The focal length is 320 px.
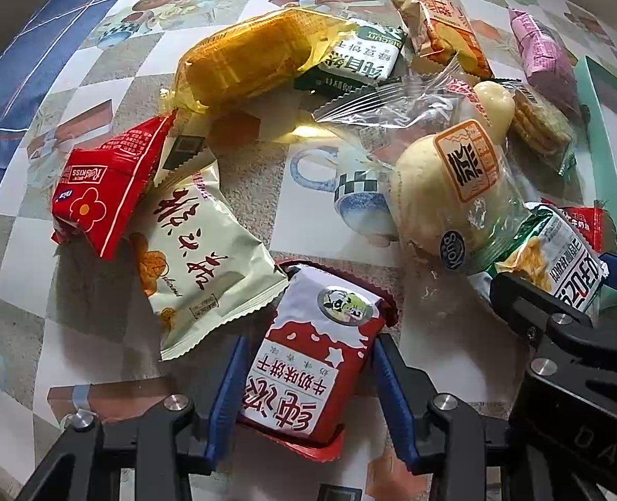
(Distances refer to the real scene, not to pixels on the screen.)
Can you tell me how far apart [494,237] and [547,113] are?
10.7cm

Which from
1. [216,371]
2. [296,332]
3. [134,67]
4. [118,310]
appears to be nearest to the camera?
[216,371]

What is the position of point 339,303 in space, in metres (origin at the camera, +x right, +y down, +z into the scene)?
(0.012, 0.020, 0.119)

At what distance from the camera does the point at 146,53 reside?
0.205 m

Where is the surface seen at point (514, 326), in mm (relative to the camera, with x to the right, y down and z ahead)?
(76, 27, 99)

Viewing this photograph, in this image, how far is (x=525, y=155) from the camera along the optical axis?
0.168 m

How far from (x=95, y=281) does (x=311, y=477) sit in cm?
14.9

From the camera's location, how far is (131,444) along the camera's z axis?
0.062m

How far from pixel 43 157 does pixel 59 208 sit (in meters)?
0.119

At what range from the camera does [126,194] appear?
0.396 ft

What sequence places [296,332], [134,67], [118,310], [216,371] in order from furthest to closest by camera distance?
1. [134,67]
2. [118,310]
3. [296,332]
4. [216,371]

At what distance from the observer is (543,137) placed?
14.4 centimetres

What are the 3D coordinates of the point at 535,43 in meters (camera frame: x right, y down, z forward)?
(0.169, -0.156, 0.158)

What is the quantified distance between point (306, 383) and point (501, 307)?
0.083 metres

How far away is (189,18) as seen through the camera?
0.218 metres

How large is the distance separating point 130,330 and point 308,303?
9.5 cm

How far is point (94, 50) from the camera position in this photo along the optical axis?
21.7 centimetres

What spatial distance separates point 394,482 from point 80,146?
0.277 meters

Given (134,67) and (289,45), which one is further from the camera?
(134,67)

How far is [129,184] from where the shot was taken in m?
0.122

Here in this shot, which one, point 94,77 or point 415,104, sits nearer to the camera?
point 415,104

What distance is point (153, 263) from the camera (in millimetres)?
130

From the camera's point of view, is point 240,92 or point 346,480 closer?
point 346,480
